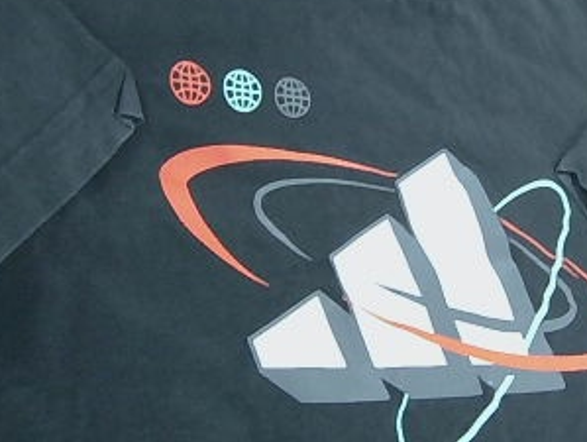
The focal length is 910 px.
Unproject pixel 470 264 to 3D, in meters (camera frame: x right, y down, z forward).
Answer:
(0.083, 0.020, 0.424)

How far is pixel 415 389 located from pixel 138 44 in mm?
184

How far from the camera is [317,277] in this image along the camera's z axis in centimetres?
38.2

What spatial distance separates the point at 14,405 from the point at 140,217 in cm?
7.9

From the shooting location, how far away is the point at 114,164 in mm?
348

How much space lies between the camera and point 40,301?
0.324 metres

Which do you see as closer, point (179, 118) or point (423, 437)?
point (179, 118)

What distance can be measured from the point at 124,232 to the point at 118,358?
0.046 m

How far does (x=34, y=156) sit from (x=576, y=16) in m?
0.311

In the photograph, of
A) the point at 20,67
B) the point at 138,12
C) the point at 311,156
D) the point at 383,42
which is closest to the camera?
the point at 20,67

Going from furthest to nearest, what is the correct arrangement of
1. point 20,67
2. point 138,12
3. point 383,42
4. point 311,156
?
1. point 383,42
2. point 311,156
3. point 138,12
4. point 20,67

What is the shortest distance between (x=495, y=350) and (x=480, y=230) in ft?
0.187

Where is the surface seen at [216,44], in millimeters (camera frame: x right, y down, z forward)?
(-31, -73, 379)

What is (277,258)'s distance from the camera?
14.74 inches

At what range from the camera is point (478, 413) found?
409 mm

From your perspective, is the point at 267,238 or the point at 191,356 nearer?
the point at 191,356

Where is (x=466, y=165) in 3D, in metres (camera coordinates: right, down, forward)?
(0.083, -0.026, 0.434)

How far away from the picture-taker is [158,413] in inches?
13.24

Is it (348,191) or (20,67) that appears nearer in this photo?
(20,67)

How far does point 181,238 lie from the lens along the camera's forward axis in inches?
13.96

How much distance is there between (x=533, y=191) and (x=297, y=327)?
0.154 metres

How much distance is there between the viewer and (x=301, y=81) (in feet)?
1.299

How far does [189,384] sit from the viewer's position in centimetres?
34.5
